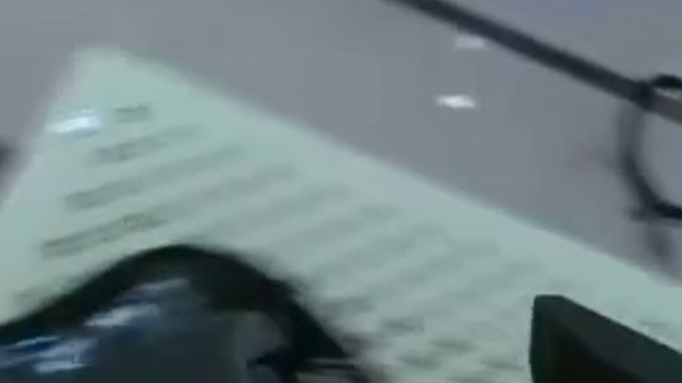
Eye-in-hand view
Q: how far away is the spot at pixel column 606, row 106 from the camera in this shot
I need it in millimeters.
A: 1671 mm.
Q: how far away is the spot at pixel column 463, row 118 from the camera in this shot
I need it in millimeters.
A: 1541 mm.
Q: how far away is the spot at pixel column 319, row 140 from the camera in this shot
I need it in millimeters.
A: 247 mm.
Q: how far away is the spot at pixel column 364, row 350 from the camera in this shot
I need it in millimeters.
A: 220 mm.
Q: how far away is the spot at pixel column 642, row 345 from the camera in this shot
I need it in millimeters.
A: 88 mm.
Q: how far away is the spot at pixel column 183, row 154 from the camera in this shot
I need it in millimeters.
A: 231 mm.
